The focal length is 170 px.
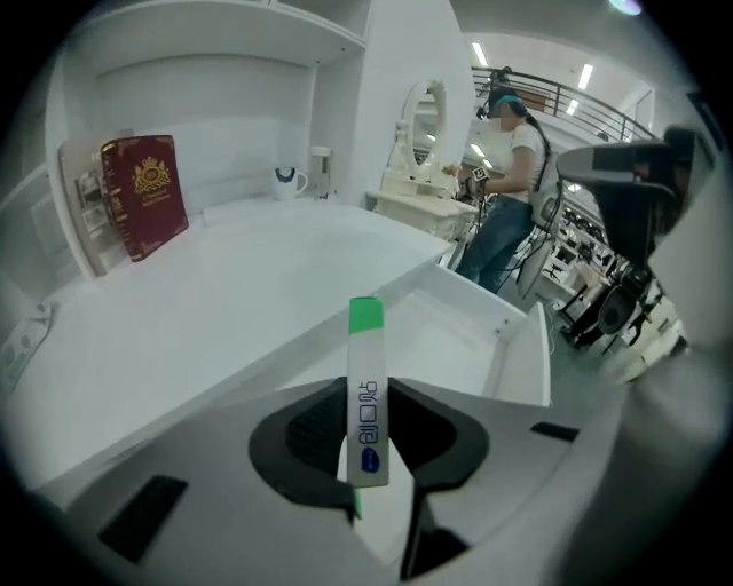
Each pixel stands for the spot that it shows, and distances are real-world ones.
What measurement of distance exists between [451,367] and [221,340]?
328 mm

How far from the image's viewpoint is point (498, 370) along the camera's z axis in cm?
27.4

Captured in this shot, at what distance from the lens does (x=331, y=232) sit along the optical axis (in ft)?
1.064

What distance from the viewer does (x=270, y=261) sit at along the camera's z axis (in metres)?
0.222

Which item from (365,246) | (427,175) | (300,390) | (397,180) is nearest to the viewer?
(300,390)

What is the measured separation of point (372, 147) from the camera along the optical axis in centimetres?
76.6

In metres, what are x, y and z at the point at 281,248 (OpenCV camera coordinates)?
(-0.134, -0.070, 0.253)

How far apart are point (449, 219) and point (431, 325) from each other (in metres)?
0.705

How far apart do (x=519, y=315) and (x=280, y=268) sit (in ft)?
1.476

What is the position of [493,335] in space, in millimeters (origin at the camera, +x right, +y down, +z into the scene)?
(293, 99, 342)

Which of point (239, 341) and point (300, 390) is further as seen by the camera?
point (239, 341)

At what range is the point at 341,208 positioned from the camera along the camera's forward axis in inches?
18.99

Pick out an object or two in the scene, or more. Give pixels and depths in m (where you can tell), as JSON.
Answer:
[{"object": "person", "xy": [503, 182]}, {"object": "open white drawer", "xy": [457, 331], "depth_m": 0.342}, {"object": "green cap", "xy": [365, 315], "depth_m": 0.111}]

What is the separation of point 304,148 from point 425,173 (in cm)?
101.6

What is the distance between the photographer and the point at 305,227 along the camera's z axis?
1.094 feet

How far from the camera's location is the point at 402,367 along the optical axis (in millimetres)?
266

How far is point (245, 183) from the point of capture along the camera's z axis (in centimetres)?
46.6

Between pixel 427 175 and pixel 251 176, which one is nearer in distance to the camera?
pixel 251 176
